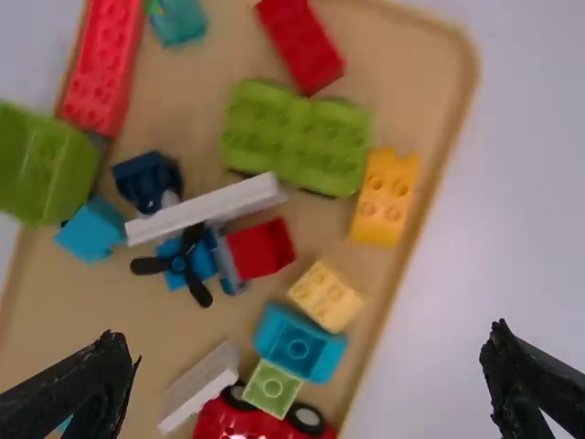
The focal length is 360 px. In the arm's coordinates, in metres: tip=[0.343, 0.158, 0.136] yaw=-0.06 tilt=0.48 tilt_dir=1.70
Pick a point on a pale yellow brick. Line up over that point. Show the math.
Pale yellow brick: at (326, 294)
Spot straight below the gripper: (323, 276)
Offset right in the picture ≈ 0.002 m
Offset up in the picture ≈ -0.012 m
Picture right, in the arm's axes = (cos(yaw), sin(yaw)) = (cos(-0.06), sin(-0.06)) = (0.998, -0.060)
Picture up, in the arm's axes = (-sin(yaw), cos(yaw)) = (0.060, 0.998)
Move = offset right × picture right + offset up × picture up = 0.002 × (0.998, -0.060) + (-0.012) × (0.060, 0.998) = (0.001, -0.012) m
Target = tip + move = (0.343, 0.158) + (0.001, -0.012) = (0.344, 0.146) m
Length of the move = √(0.001² + (-0.012)²) = 0.012 m
Lined up before moving (within 0.02 m)? 0.012 < 0.02, so yes
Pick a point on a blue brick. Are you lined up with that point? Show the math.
Blue brick: at (301, 343)
Spot straight below the gripper: (323, 276)
Offset right in the picture ≈ -0.015 m
Offset up in the picture ≈ -0.045 m
Picture right, in the arm's axes = (cos(yaw), sin(yaw)) = (cos(-0.06), sin(-0.06)) = (0.998, -0.060)
Picture up, in the arm's axes = (-sin(yaw), cos(yaw)) = (0.060, 0.998)
Move = offset right × picture right + offset up × picture up = -0.015 × (0.998, -0.060) + (-0.045) × (0.060, 0.998) = (-0.018, -0.044) m
Target = tip + move = (0.343, 0.158) + (-0.018, -0.044) = (0.325, 0.114) m
Length of the move = √((-0.018)² + (-0.044)²) = 0.048 m
Lined up (within 0.02 m)? 0.048 ≥ 0.02, so no
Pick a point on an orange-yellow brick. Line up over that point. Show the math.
Orange-yellow brick: at (384, 198)
Spot straight below the gripper: (323, 276)
Offset right in the picture ≈ 0.040 m
Offset up in the picture ≈ 0.052 m
Picture right, in the arm's axes = (cos(yaw), sin(yaw)) = (cos(-0.06), sin(-0.06)) = (0.998, -0.060)
Picture up, in the arm's axes = (-sin(yaw), cos(yaw)) = (0.060, 0.998)
Move = offset right × picture right + offset up × picture up = 0.040 × (0.998, -0.060) + 0.052 × (0.060, 0.998) = (0.043, 0.049) m
Target = tip + move = (0.343, 0.158) + (0.043, 0.049) = (0.386, 0.207) m
Length of the move = √(0.043² + 0.049²) = 0.065 m
Lined up before moving (within 0.02 m)? 0.065 ≥ 0.02, so no
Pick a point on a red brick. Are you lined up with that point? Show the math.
Red brick: at (302, 47)
Spot straight below the gripper: (323, 276)
Offset right in the picture ≈ -0.012 m
Offset up in the picture ≈ 0.150 m
Picture right, in the arm's axes = (cos(yaw), sin(yaw)) = (cos(-0.06), sin(-0.06)) = (0.998, -0.060)
Picture up, in the arm's axes = (-sin(yaw), cos(yaw)) = (0.060, 0.998)
Move = offset right × picture right + offset up × picture up = -0.012 × (0.998, -0.060) + 0.150 × (0.060, 0.998) = (-0.003, 0.150) m
Target = tip + move = (0.343, 0.158) + (-0.003, 0.150) = (0.340, 0.308) m
Length of the move = √((-0.003)² + 0.150²) = 0.150 m
Lined up (within 0.02 m)? 0.150 ≥ 0.02, so no
